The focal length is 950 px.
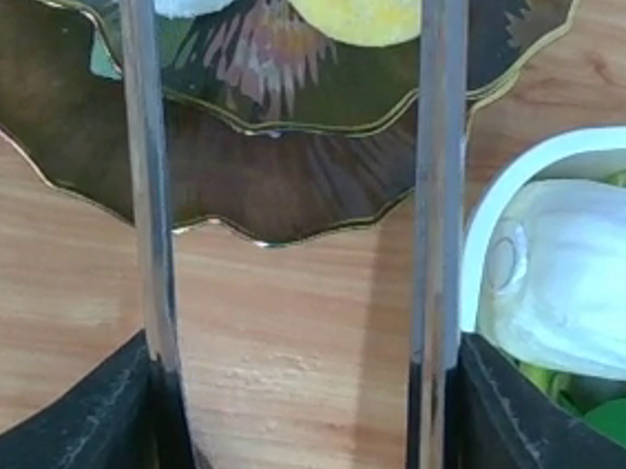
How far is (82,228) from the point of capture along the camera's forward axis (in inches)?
15.38

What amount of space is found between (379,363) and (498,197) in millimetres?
106

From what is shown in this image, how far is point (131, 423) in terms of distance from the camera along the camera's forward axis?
4.45 inches

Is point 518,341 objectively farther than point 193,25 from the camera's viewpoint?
Yes

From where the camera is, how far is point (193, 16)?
27.4 centimetres

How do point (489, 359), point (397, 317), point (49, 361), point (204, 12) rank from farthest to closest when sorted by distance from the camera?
point (397, 317) > point (49, 361) > point (204, 12) > point (489, 359)

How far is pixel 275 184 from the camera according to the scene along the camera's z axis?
0.39 m

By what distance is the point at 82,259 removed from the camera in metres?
0.39

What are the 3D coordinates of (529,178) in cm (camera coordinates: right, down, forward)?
(8.1, -2.1, 35.5)

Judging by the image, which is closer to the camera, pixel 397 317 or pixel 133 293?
pixel 133 293

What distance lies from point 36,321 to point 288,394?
0.358 ft

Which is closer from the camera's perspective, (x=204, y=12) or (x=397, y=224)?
(x=204, y=12)

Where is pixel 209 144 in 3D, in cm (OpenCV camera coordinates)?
(-4.3, -3.7, 38.8)

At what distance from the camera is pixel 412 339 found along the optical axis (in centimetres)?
40.4

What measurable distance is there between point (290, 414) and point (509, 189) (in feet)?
0.45

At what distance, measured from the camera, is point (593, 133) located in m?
0.36

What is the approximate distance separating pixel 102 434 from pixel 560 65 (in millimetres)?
385

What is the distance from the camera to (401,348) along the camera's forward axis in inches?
16.52

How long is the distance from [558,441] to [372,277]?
32.2 centimetres

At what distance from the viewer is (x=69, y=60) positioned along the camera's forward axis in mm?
376

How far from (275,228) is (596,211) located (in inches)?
4.75

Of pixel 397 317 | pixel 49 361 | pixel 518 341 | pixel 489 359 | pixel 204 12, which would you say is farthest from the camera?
pixel 397 317

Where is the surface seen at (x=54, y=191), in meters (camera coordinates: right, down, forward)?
(-0.106, -0.018, 0.389)
